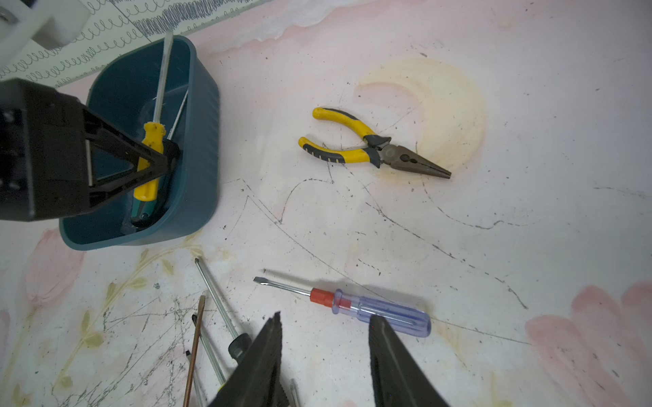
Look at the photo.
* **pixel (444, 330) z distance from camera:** 0.19 m
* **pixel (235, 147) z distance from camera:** 0.30 m
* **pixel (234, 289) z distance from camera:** 0.25 m
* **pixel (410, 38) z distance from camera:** 0.28 m
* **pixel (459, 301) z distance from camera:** 0.20 m
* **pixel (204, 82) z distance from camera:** 0.29 m
